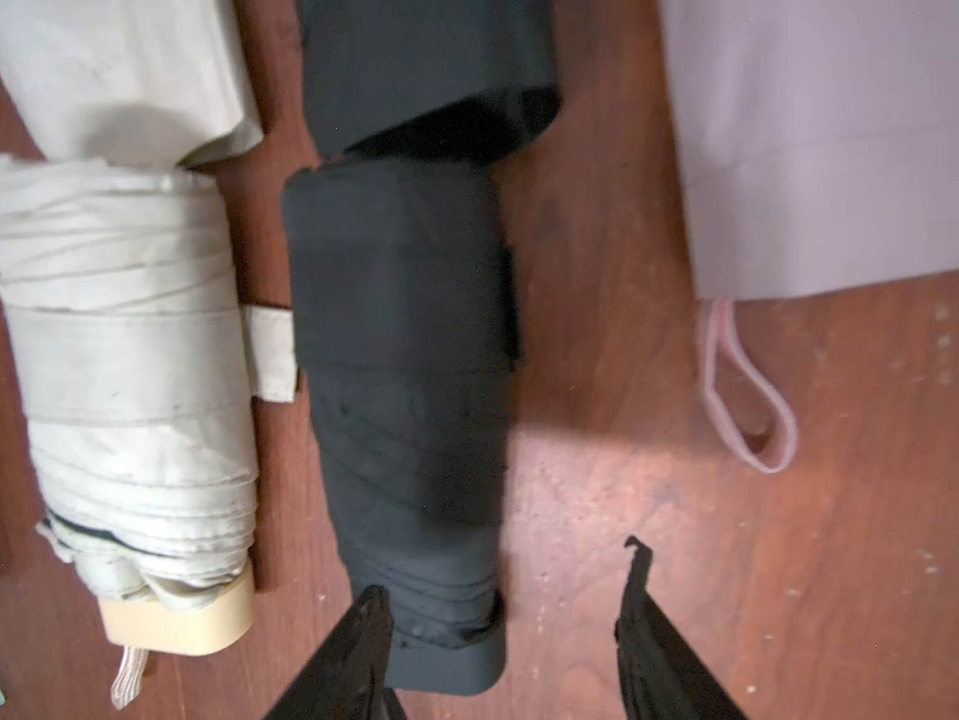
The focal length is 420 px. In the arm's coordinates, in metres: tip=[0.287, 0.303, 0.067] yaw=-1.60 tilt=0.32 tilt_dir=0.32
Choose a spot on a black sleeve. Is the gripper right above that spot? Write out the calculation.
Black sleeve: pixel (427, 59)
Where the gripper would land: (533, 494)
Error right in the picture ≈ -0.021 m
Error up in the picture ≈ 0.113 m
Picture right, in the arm's axes = (cos(yaw), sin(yaw)) = (cos(-1.60), sin(-1.60)) = (-0.029, -1.000)
Picture up, in the arm's axes = (-sin(yaw), cos(yaw)) = (1.000, -0.029)
Move = error right × picture right + error up × picture up = -0.021 × (-0.029, -1.000) + 0.113 × (1.000, -0.029) = (0.114, 0.018) m
New position = tip + move = (0.287, 0.303) + (0.114, 0.018) = (0.401, 0.321) m
Length of the move = √(0.114² + 0.018²) = 0.115 m
Lined up (within 0.02 m)? 0.115 ≥ 0.02, so no
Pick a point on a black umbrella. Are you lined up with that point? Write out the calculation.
Black umbrella: pixel (400, 365)
Where the gripper would land: (533, 494)
Error right in the picture ≈ -0.032 m
Error up in the picture ≈ 0.050 m
Picture right, in the arm's axes = (cos(yaw), sin(yaw)) = (cos(-1.60), sin(-1.60)) = (-0.029, -1.000)
Picture up, in the arm's axes = (-sin(yaw), cos(yaw)) = (1.000, -0.029)
Move = error right × picture right + error up × picture up = -0.032 × (-0.029, -1.000) + 0.050 × (1.000, -0.029) = (0.051, 0.031) m
New position = tip + move = (0.287, 0.303) + (0.051, 0.031) = (0.338, 0.334) m
Length of the move = √(0.051² + 0.031²) = 0.060 m
Lined up (within 0.02 m)? 0.060 ≥ 0.02, so no
